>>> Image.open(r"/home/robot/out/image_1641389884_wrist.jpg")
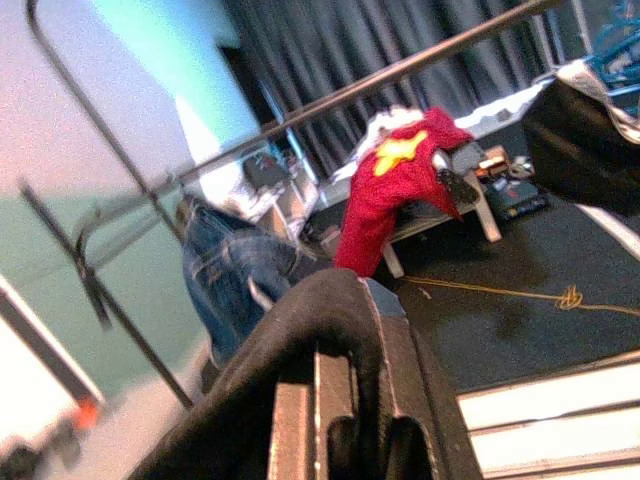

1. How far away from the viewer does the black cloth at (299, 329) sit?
It's 76 mm away.
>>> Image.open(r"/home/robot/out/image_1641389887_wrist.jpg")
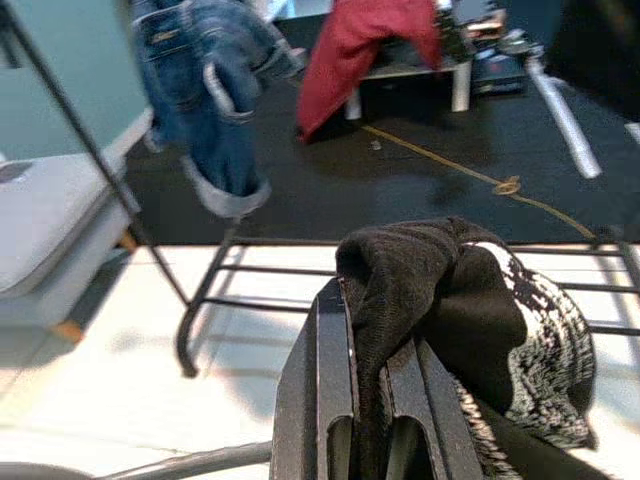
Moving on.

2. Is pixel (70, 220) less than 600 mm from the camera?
no
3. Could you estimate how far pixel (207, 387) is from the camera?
Close to 961 mm.
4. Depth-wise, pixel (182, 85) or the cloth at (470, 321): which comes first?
The cloth at (470, 321) is closest.
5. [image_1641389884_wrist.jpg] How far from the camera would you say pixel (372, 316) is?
Close to 83 mm.
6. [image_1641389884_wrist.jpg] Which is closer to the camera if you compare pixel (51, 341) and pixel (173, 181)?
Pixel (173, 181) is closer to the camera.
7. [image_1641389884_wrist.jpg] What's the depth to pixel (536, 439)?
Maybe 920 mm.
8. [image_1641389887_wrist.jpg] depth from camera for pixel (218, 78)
Around 413 mm.
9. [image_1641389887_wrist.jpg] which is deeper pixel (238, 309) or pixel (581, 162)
Farther: pixel (581, 162)
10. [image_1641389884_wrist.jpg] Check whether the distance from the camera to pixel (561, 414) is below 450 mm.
no
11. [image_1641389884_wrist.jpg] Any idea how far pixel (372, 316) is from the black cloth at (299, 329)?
I'd say 16 mm.
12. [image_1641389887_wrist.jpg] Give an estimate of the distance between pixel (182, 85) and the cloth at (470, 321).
Close to 446 mm.
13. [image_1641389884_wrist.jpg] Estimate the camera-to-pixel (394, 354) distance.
Close to 74 mm.
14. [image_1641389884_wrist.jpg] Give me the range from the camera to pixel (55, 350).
Depth: 1369 mm.
